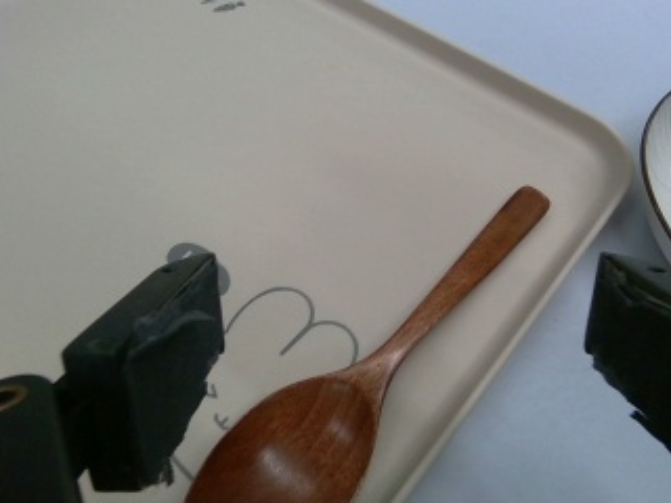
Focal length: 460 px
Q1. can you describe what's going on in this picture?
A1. a brown wooden spoon lies on a beige tray that has grey line drawings printed on it. the tray sits on a pale surface, and the edge of a white dish with a dark rim shows at the right. two dark gripper jaws stick in from the left and right sides.

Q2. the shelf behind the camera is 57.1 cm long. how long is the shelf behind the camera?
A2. 57.1 cm

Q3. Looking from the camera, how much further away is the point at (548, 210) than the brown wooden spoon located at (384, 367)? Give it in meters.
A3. 0.045 m.

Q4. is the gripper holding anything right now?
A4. no, its jaws are apart and it isn't holding anything.

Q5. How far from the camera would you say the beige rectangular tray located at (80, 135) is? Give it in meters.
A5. 0.236 m.

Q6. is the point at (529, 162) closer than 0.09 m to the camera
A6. No.

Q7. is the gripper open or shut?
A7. the gripper is open, with a wide gap between its two dark jaws.

